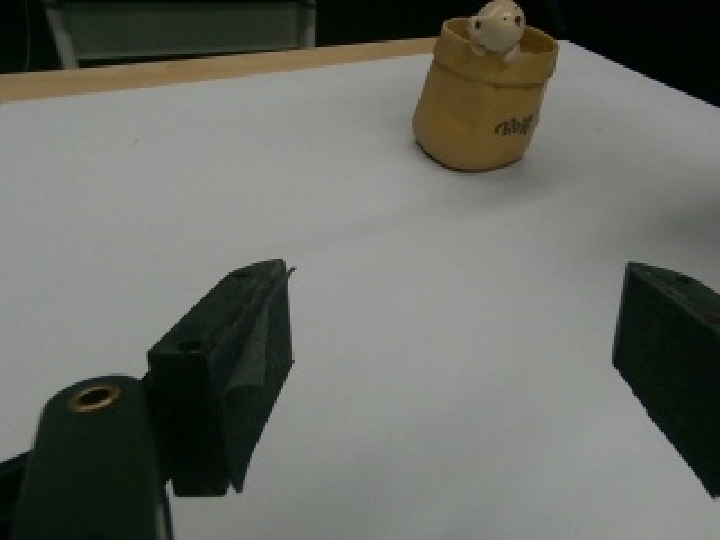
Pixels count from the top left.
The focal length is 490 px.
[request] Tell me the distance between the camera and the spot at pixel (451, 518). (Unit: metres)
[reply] 0.155 metres
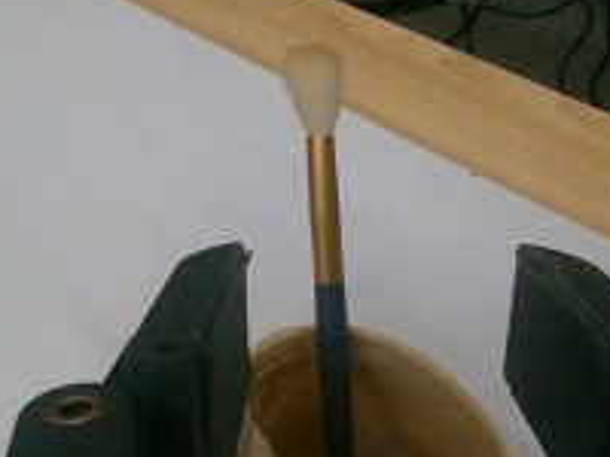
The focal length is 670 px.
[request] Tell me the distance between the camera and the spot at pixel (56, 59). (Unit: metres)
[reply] 0.383 metres
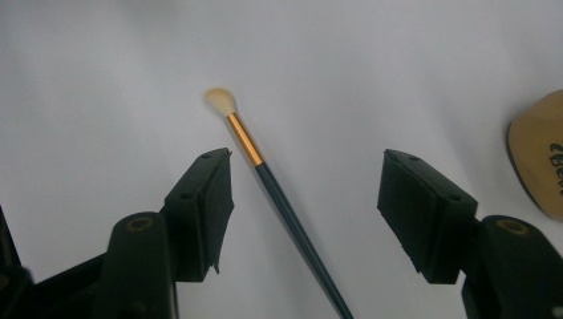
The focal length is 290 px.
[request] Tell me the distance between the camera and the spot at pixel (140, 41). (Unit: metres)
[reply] 0.181 metres
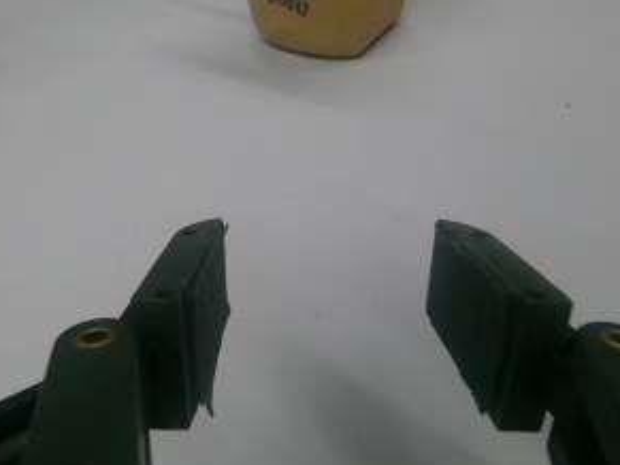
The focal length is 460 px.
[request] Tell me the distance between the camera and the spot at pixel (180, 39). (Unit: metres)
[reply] 0.288 metres
